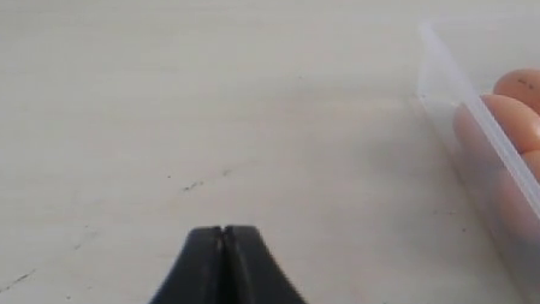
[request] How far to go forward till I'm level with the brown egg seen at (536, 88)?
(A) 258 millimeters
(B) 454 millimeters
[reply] (A)
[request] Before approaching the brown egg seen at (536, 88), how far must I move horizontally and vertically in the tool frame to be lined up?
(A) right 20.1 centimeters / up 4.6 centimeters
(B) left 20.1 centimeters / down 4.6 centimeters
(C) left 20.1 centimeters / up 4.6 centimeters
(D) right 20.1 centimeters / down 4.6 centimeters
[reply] (D)
